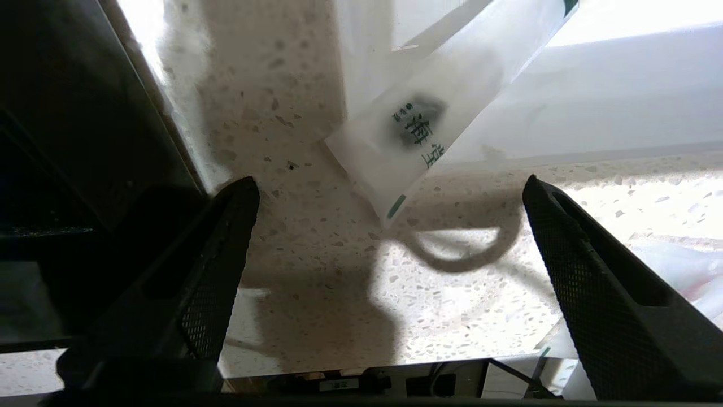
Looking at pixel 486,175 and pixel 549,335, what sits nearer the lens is pixel 486,175.
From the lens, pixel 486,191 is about 134 millimetres away.
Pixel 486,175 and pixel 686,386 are 84 millimetres apart.
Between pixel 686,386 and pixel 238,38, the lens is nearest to pixel 686,386.
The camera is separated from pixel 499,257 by 156 millimetres.
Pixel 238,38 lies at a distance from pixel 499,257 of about 128 millimetres.
